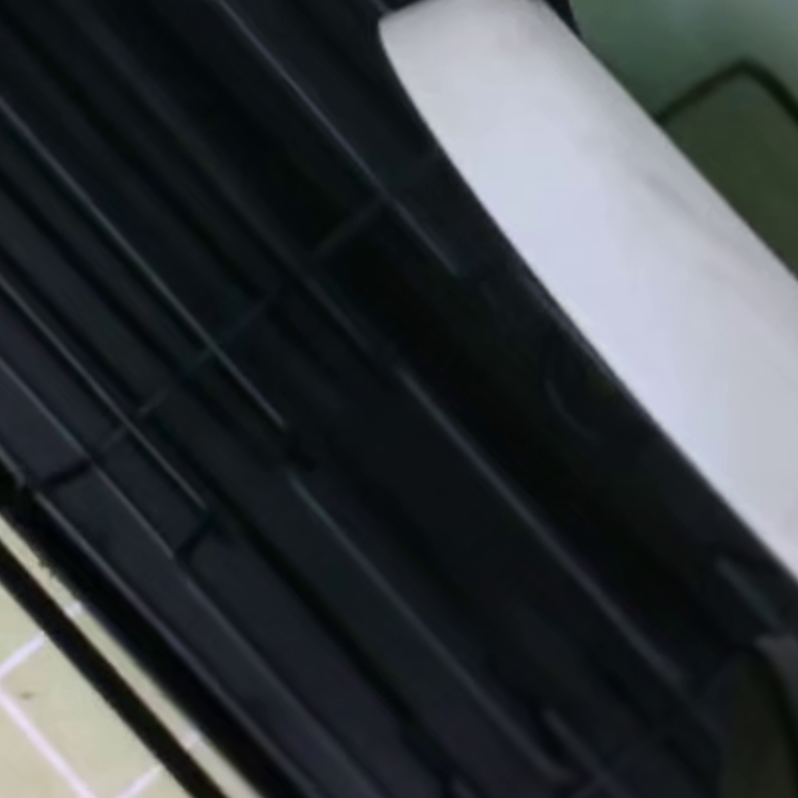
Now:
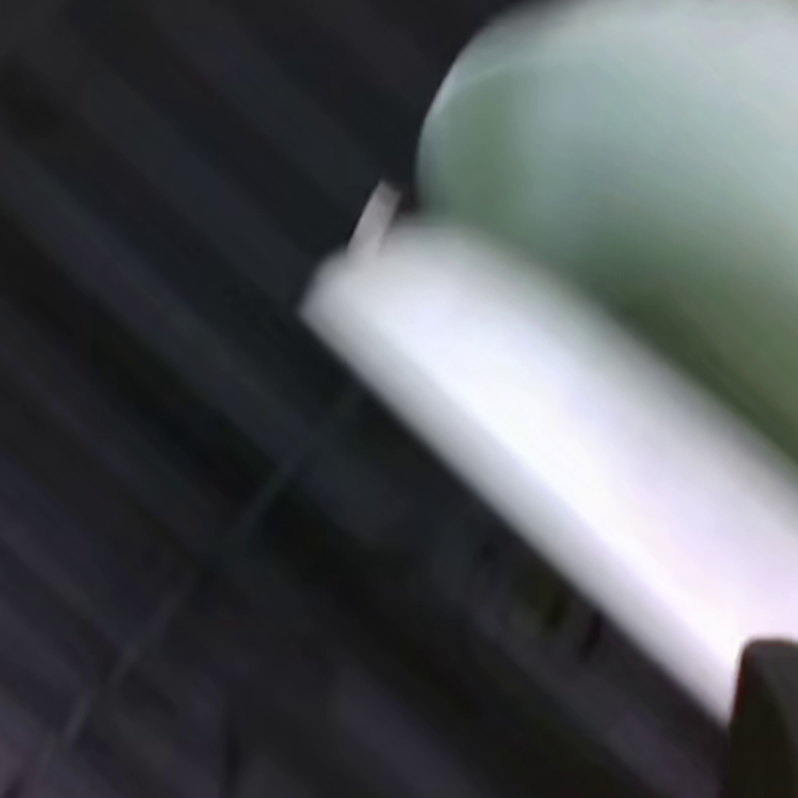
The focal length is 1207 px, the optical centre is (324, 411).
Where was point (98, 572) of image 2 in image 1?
[290, 263]
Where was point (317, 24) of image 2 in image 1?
out of view
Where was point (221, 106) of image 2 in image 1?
out of view
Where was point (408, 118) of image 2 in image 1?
out of view
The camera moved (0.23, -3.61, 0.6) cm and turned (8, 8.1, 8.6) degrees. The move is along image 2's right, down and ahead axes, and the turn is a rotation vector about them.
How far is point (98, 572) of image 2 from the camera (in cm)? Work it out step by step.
In image 1: (290, 263)
Lens distortion: small
Corrected for the turn = (290, 263) rotated by (-8, -8.1, -8.6) degrees = (109, 451)
Disparity in y = 451 - 572 = -121 px
Pixels from centre = 451 - 411 = 40 px
Depth = (focal length * move down - pixels from centre * move ahead) / disparity = (1207 * (-3.61) - 40 * 0.6) / (-121) = (-4357.27 - 24) / (-121) = -4381.27 / (-121) = 36.2 cm
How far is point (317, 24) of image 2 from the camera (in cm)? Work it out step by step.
In image 1: out of view, so can't triangulate
Depth ≈ 38.2 cm
